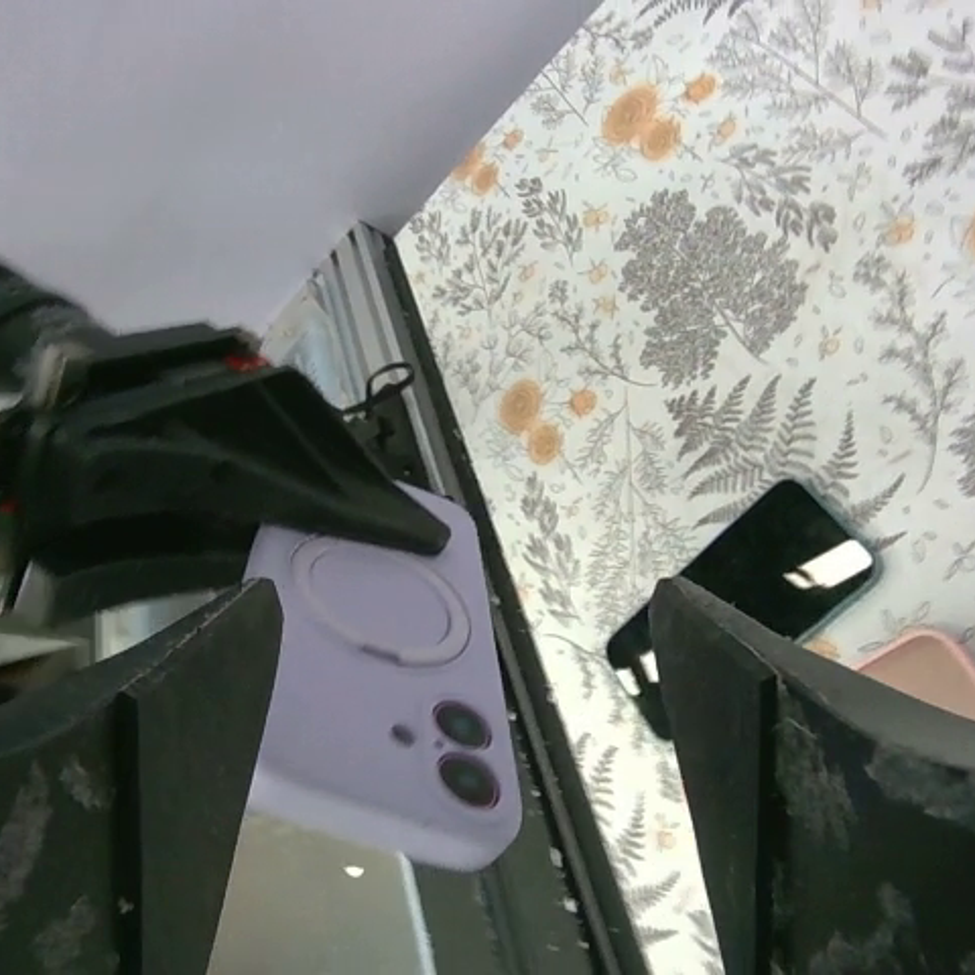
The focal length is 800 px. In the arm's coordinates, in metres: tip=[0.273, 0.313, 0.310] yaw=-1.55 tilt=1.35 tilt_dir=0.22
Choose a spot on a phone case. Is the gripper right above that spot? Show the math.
Phone case: at (923, 661)
Spot straight below the gripper: (910, 729)
Error right in the image ≈ 0.012 m
Error up in the image ≈ 0.028 m
Image right, in the arm's axes = (cos(yaw), sin(yaw)) = (cos(-1.55), sin(-1.55)) = (0.021, -1.000)
Image up, in the arm's axes = (-sin(yaw), cos(yaw)) = (1.000, 0.021)
Move = error right × image right + error up × image up = 0.012 × (0.021, -1.000) + 0.028 × (1.000, 0.021) = (0.028, -0.011) m
Goal = tip + move = (0.273, 0.313) + (0.028, -0.011) = (0.301, 0.302) m
Distance to move = √(0.028² + (-0.011)²) = 0.030 m
Lined up (within 0.02 m)? 0.030 ≥ 0.02, so no
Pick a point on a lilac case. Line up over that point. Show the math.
Lilac case: at (386, 640)
Spot straight below the gripper: (910, 729)
Error right in the image ≈ -0.062 m
Error up in the image ≈ 0.007 m
Image right, in the arm's axes = (cos(yaw), sin(yaw)) = (cos(-1.55), sin(-1.55)) = (0.021, -1.000)
Image up, in the arm's axes = (-sin(yaw), cos(yaw)) = (1.000, 0.021)
Move = error right × image right + error up × image up = -0.062 × (0.021, -1.000) + 0.007 × (1.000, 0.021) = (0.006, 0.062) m
Goal = tip + move = (0.273, 0.313) + (0.006, 0.062) = (0.279, 0.375) m
Distance to move = √(0.006² + 0.062²) = 0.062 m
Already lined up (within 0.02 m)? 0.062 ≥ 0.02, so no
